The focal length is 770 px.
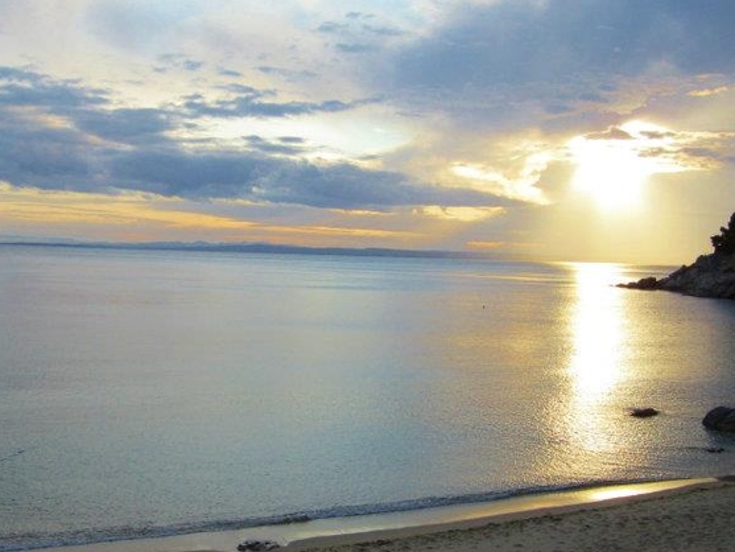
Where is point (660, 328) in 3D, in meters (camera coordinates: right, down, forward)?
(22.68, 4.11, 62.40)

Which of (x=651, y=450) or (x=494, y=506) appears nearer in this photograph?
(x=494, y=506)

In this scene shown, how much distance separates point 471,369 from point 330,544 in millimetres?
24993

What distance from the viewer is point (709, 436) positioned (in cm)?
2375

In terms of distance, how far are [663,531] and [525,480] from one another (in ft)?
16.2

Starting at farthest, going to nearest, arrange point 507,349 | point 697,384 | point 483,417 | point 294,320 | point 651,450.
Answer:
point 294,320, point 507,349, point 697,384, point 483,417, point 651,450

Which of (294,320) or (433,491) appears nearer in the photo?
(433,491)

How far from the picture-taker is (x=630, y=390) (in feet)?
107

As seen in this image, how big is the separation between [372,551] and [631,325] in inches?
2218

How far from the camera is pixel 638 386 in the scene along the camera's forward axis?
33.8 metres

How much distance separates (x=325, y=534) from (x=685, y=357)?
34961 mm

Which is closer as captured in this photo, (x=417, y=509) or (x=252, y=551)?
(x=252, y=551)

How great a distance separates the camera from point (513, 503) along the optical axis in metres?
16.6

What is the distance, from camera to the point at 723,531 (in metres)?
13.7

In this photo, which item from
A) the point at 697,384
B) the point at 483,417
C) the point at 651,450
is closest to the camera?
the point at 651,450

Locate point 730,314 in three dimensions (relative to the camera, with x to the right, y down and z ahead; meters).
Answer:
(33.08, 3.64, 73.97)

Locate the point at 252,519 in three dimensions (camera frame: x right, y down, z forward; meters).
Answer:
(-2.24, 4.74, 14.83)

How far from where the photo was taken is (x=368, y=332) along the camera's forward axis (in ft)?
176

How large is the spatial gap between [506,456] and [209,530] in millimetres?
9301

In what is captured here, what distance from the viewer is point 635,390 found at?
32670 millimetres

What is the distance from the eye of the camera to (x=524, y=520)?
14.6m

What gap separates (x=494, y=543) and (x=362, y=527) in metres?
2.77

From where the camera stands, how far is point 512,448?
70.8 ft
